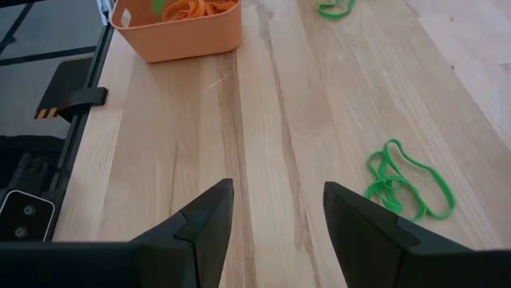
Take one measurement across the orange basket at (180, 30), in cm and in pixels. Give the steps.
Actual size ≈ 13.7 cm
Opposite edges: (118, 31), (240, 31)
Size in pixels = 240 − 118 = 122 px
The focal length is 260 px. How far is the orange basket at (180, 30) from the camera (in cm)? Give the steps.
Depth = focal length × actual size / size in pixels = 260 × 13.7 / 122 = 29.2 cm
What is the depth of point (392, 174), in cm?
22.7
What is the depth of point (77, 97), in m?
0.311
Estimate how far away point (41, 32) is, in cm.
185.7
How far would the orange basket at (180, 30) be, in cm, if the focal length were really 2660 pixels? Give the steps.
Depth = focal length × actual size / size in pixels = 2660 × 13.7 / 122 = 298.7 cm
